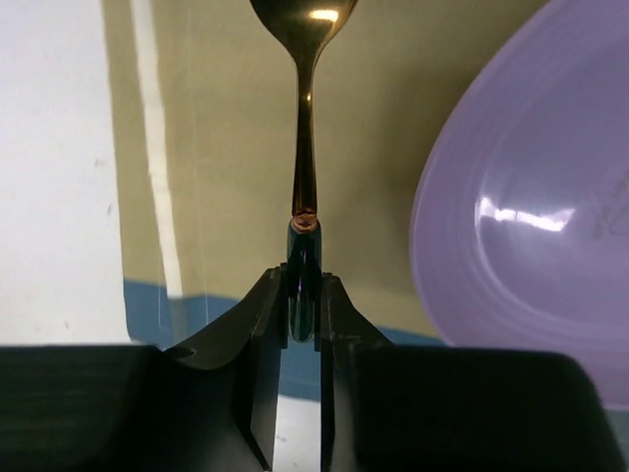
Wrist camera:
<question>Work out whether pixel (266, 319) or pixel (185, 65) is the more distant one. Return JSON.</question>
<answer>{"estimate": "pixel (185, 65)"}</answer>
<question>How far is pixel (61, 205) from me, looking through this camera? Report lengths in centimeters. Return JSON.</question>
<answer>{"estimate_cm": 19.8}</answer>
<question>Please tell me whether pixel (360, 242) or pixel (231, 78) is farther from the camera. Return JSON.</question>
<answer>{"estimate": "pixel (360, 242)"}</answer>
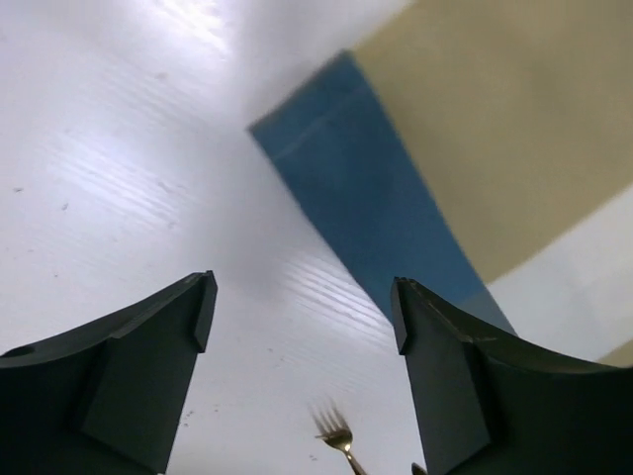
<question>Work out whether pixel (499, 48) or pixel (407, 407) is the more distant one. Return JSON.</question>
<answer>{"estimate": "pixel (407, 407)"}</answer>
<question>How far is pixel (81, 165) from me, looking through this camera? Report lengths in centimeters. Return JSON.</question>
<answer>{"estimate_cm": 20.2}</answer>
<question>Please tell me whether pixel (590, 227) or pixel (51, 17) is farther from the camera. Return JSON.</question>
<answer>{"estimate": "pixel (590, 227)"}</answer>
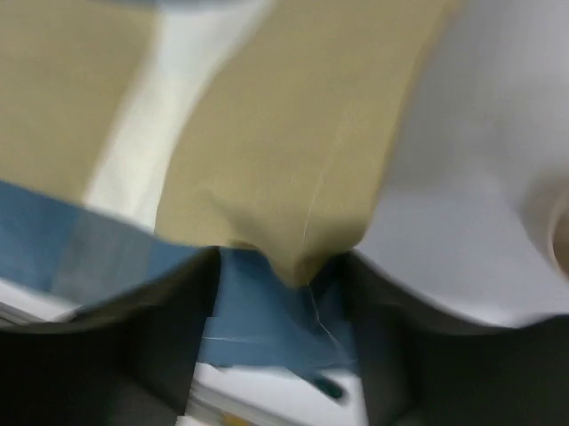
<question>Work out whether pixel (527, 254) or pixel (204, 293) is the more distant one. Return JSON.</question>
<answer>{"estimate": "pixel (527, 254)"}</answer>
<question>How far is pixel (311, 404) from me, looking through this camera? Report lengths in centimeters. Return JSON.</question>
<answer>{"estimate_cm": 38.2}</answer>
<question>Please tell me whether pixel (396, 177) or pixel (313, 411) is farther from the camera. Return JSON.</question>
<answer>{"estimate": "pixel (313, 411)"}</answer>
